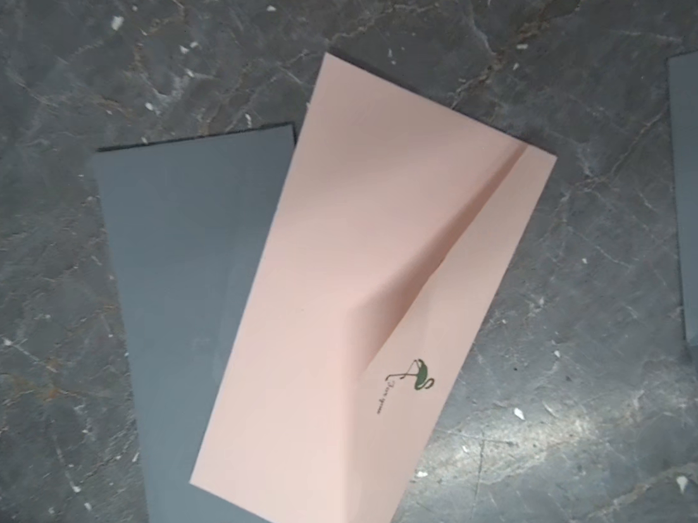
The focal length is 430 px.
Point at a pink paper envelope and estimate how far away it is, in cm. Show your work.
Position in the image: (409, 198)
Opposite edges: (257, 514), (441, 105)
Size in pixels = √((441 − 257)² + (514 − 105)²) = 448 px
Physical size ≈ 22.2 cm
Distance from the camera = focal length × physical size / size in pixels = 430 × 22.2 / 448 = 21.3 cm
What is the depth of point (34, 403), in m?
0.261
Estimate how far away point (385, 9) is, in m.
0.184
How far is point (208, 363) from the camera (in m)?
0.229
